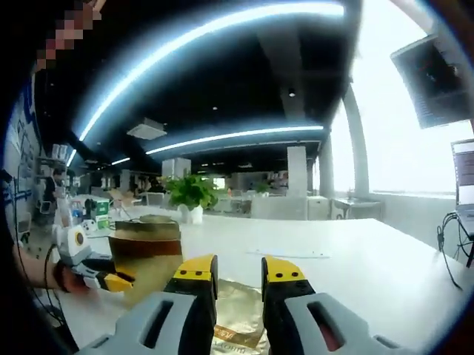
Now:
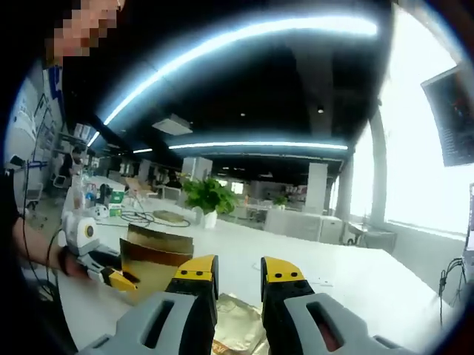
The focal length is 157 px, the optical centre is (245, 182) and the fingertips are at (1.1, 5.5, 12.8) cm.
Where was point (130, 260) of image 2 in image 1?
[122, 258]
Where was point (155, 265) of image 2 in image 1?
[149, 258]
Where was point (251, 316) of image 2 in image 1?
[252, 296]
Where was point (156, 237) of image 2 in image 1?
[144, 230]
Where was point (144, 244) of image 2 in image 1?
[132, 238]
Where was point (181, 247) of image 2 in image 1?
[170, 234]
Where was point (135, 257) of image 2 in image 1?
[126, 254]
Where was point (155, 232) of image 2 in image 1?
[143, 224]
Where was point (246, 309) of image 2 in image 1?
[245, 291]
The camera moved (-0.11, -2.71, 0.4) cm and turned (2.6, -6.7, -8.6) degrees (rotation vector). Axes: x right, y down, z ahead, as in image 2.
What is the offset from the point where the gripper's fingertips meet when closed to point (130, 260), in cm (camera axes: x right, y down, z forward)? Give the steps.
Match in image 1: (122, 258)
Lens distortion: too large to triangulate
Estimated depth ≈ 17.5 cm
Right of the camera ≈ -18.1 cm
Down from the camera ≈ 12.4 cm
From the fingertips = (right, down, depth) - fingertips = (-18.1, 12.4, 17.5) - (1.1, 5.5, 12.8) = (-19.2, 6.9, 4.7) cm
Would the fingertips close on that exact spot? no
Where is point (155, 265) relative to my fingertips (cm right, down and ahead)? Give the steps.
Match in image 1: (149, 258)
Lens distortion: too large to triangulate
Estimated depth ≈ 18.4 cm
Right of the camera ≈ -13.5 cm
Down from the camera ≈ 12.5 cm
From the fingertips = (right, down, depth) - fingertips = (-13.5, 12.5, 18.4) - (1.1, 5.5, 12.8) = (-14.6, 7.0, 5.6) cm
Would the fingertips close on that exact spot? no
